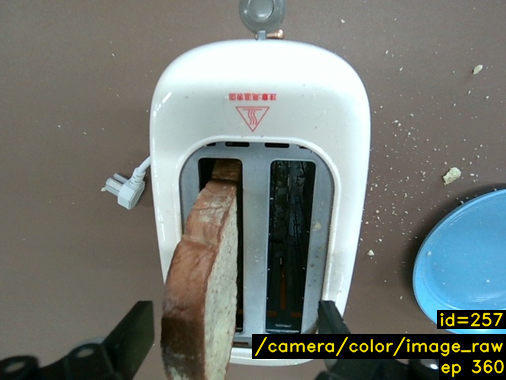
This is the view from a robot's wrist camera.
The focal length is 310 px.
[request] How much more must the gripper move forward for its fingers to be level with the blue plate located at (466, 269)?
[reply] 193 millimetres
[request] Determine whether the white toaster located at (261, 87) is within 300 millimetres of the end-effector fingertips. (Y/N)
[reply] Y
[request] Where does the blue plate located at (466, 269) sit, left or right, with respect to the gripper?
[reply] right
